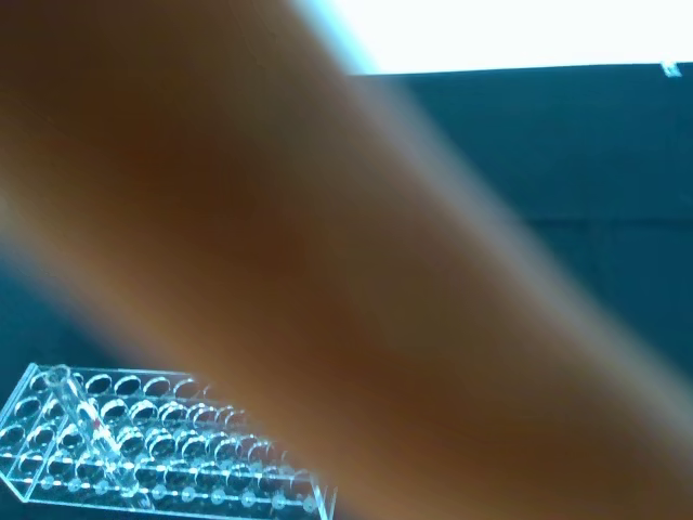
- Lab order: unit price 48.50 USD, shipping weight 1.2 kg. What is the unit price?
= The unit price is 48.50 USD.
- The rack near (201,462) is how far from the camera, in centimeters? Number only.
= 52.9
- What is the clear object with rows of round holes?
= It is a transparent test tube rack.
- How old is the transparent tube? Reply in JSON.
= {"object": "transparent tube", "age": null, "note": "cannot be told from the photo"}
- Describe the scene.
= A large, blurry brown shape cuts diagonally across the view, very near the camera. Behind it is a dark blue-green surface, with a bright white area at the top. A clear rack with rows of round holes sits at the lower left, holding a transparent tube.
